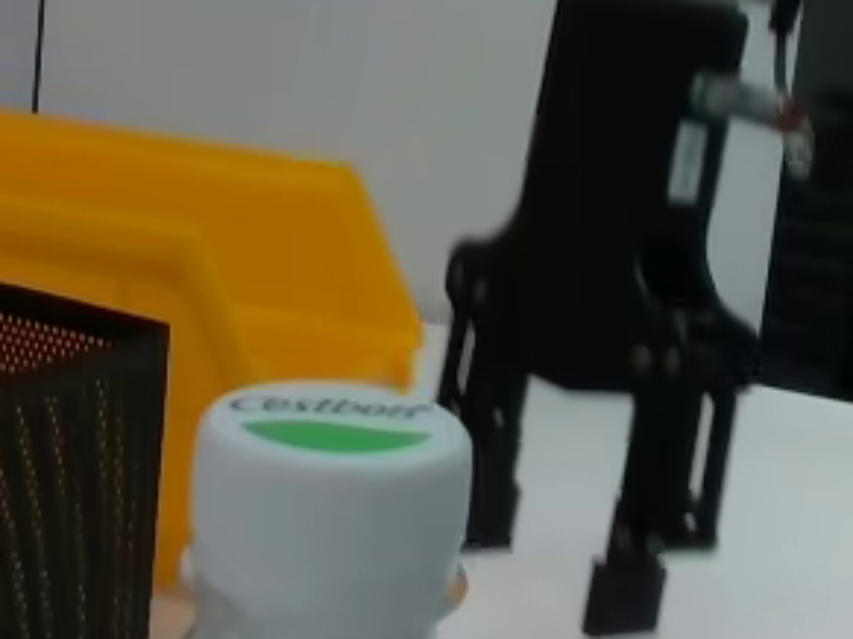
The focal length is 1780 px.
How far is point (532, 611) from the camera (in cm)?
58.5
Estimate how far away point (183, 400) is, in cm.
55.9
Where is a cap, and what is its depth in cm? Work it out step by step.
Pixel: (326, 482)
Endpoints: (195, 489), (464, 511)
Apparent size = √((464 - 195)² + (511 - 489)²) = 270 px
Actual size ≈ 3.0 cm
Distance = focal length × actual size / apparent size = 1780 × 3.0 / 270 = 19.8 cm
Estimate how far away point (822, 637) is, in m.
0.585
